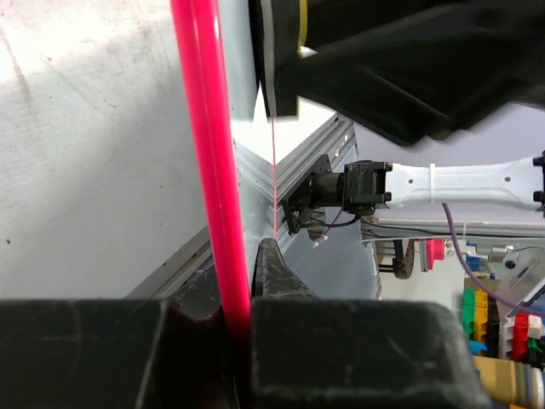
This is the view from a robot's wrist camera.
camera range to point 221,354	6.6 cm.
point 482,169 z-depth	45.6 cm.
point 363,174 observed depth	52.9 cm.
